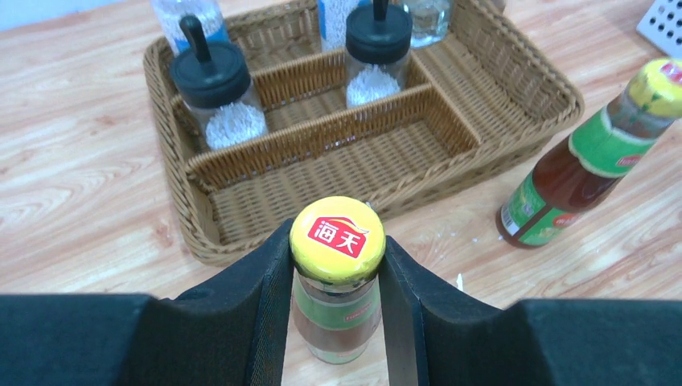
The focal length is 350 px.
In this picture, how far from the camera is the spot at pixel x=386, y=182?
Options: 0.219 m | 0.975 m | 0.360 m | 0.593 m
0.360 m
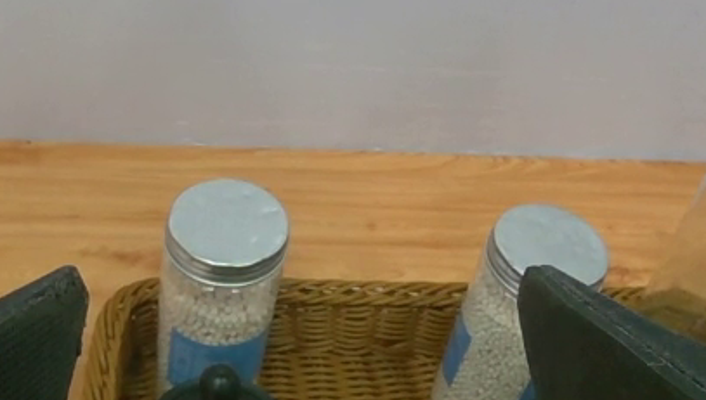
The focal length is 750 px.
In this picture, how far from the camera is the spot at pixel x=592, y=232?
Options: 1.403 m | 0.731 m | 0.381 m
0.381 m
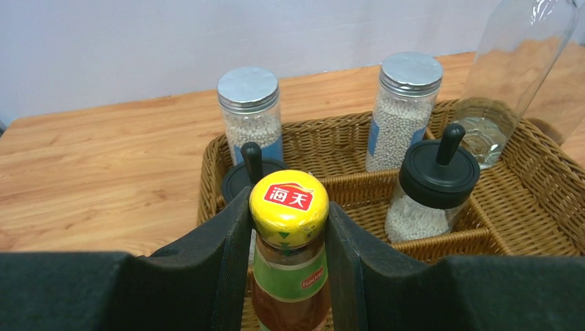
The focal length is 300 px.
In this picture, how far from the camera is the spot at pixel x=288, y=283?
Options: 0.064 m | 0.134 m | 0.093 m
0.134 m
